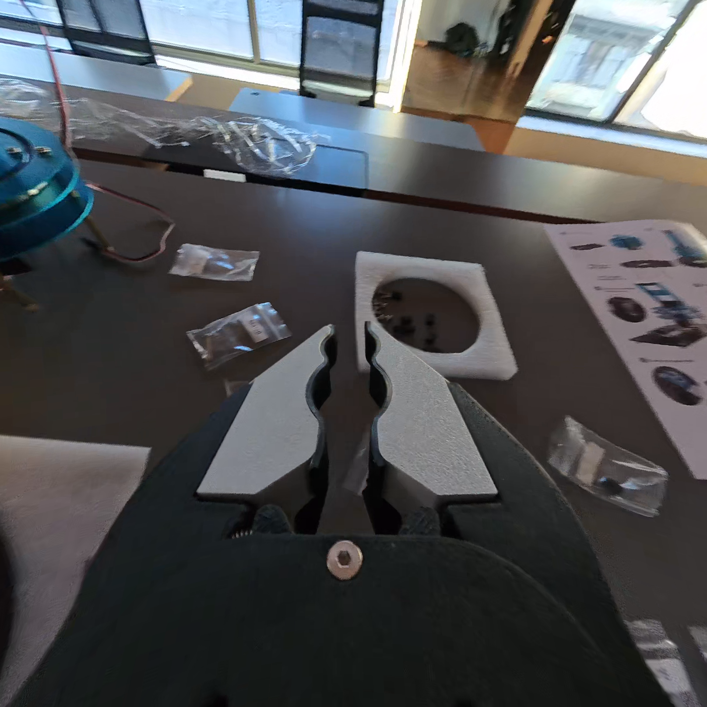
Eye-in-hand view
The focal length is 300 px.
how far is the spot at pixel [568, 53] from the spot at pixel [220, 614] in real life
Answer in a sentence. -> They're about 402.6 cm apart.
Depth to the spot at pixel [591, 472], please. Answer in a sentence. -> The spot at pixel [591, 472] sits about 19.1 cm away.
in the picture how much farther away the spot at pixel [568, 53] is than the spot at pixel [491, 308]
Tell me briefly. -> Around 227.0 cm deeper.
